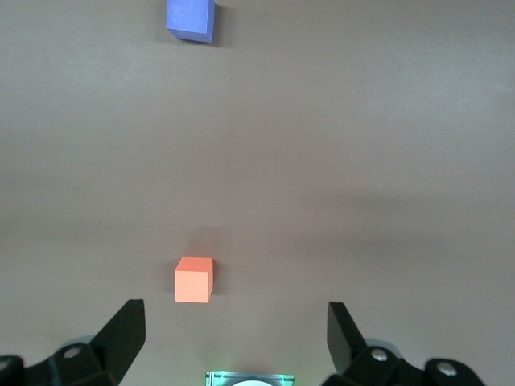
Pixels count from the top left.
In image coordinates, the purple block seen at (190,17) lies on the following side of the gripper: left.
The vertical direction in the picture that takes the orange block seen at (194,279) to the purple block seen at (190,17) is up.
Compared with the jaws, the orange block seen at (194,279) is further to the left in the image.
